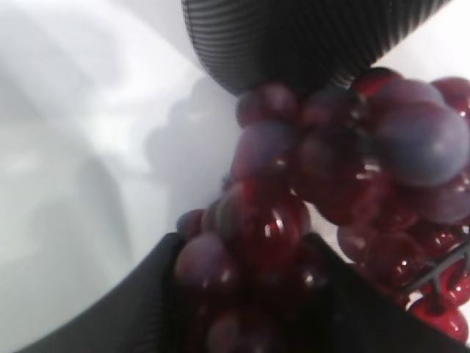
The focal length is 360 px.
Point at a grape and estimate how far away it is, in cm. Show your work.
Position in the image: (421, 137)
Edges: (422, 103), (422, 185)
Apparent size = 185 - 103 = 82 px
True size ~ 1.8 cm
Depth = focal length * true size / apparent size = 360 * 1.8 / 82 = 7.9 cm
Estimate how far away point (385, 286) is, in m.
0.12
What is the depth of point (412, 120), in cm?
7.8
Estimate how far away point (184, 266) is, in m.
0.09
